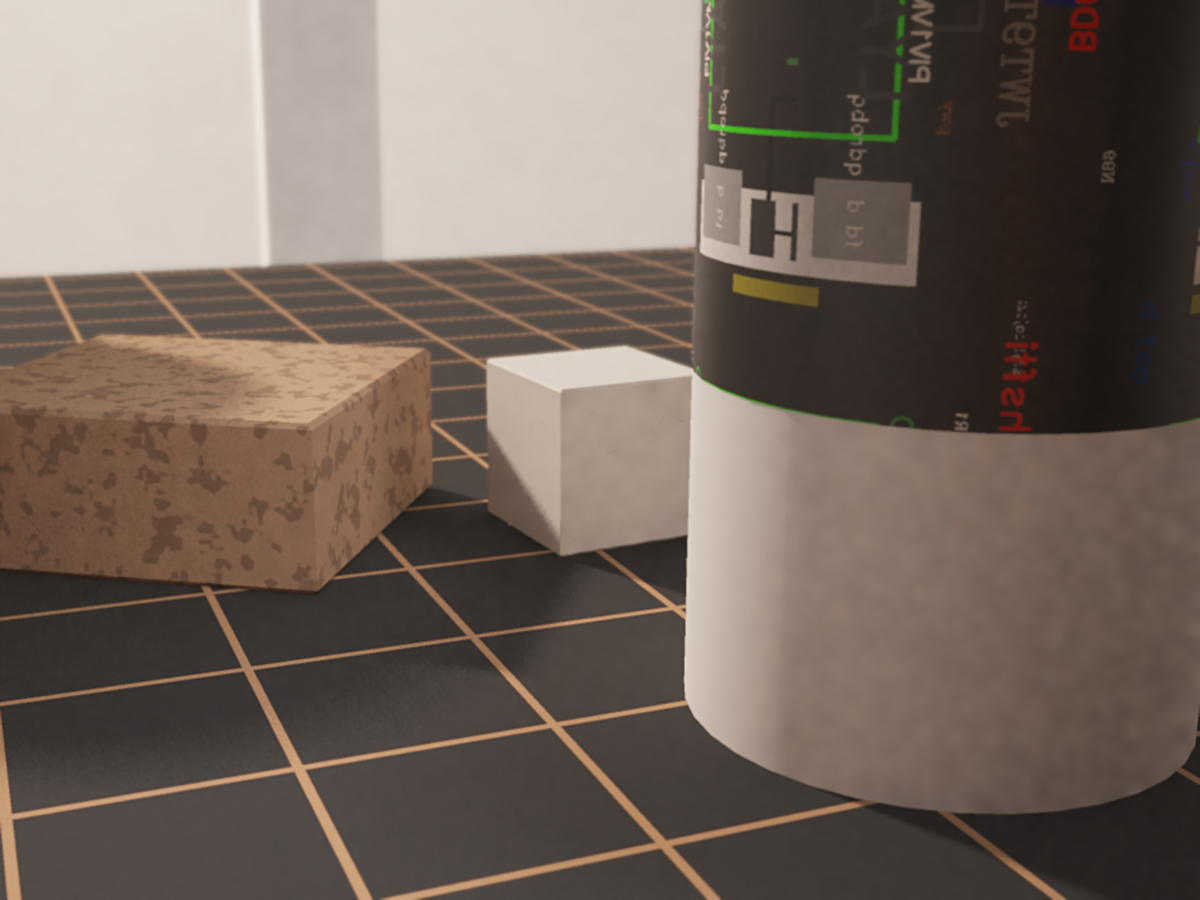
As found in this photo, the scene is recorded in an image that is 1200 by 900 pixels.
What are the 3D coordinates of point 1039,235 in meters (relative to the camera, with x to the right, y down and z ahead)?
(0.041, -0.020, 0.142)

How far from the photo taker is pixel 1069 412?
0.15m

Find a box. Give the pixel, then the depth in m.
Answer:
(209, 459), 0.215 m

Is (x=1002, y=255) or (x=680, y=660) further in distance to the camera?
(x=680, y=660)

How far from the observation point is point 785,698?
0.534 feet

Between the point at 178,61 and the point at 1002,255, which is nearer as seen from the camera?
the point at 1002,255

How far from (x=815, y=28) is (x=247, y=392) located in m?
0.12

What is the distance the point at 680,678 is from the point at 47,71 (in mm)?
2938

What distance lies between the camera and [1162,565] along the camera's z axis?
15.5 centimetres

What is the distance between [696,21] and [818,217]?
115.86 inches

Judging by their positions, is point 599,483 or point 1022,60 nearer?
point 1022,60

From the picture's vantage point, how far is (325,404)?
223 millimetres

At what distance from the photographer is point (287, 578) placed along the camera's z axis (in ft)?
0.71

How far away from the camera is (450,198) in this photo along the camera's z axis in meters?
3.00

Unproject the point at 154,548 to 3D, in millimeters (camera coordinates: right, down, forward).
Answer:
(-64, 14, 220)

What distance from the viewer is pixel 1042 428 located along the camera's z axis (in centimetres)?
14.7

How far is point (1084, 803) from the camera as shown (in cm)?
15.9

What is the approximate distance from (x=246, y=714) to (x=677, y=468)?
87mm
